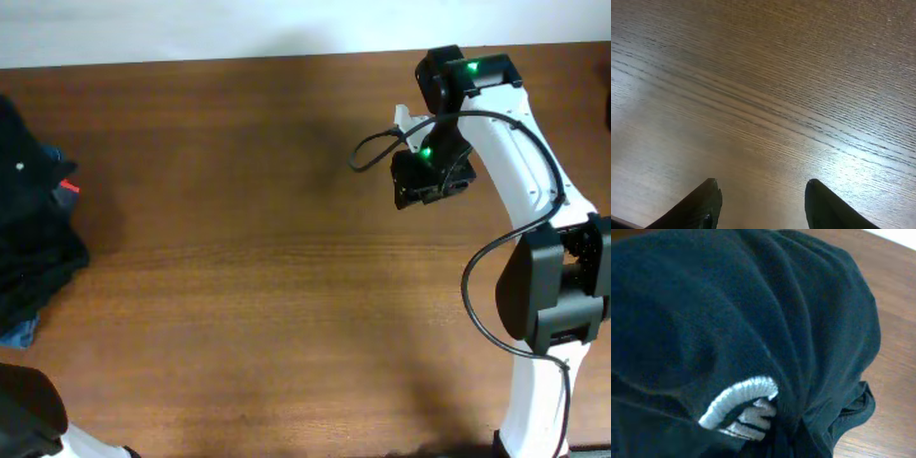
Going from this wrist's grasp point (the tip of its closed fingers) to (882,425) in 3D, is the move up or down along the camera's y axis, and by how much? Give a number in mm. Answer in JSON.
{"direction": "down", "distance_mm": 112}

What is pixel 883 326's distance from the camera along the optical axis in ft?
1.222

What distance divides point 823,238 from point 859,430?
0.365 metres

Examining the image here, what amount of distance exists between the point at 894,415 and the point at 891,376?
70 mm

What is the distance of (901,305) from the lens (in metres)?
0.379

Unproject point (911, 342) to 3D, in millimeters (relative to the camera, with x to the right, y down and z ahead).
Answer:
(283, -2, 368)

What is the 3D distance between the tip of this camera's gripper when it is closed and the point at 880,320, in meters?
0.361

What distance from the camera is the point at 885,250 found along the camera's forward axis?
394 millimetres

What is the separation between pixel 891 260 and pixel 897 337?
15.8 cm

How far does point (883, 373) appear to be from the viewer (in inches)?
14.15

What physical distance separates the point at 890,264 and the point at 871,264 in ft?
0.135

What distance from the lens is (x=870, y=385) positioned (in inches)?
14.05

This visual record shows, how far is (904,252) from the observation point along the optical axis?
395 millimetres

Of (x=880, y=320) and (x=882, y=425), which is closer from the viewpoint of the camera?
(x=882, y=425)

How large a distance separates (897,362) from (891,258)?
210mm

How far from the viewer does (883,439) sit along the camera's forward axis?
13.50 inches

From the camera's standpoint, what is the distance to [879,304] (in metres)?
0.378

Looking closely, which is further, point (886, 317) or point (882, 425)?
point (886, 317)

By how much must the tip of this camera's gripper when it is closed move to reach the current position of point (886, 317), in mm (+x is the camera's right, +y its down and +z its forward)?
(229, -83, 280)

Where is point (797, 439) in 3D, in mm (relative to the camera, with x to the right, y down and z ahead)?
(11, 30, 63)

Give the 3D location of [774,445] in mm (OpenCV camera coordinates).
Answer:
(3, 31, 63)

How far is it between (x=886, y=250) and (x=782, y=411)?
452 millimetres

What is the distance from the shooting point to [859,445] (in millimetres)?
341
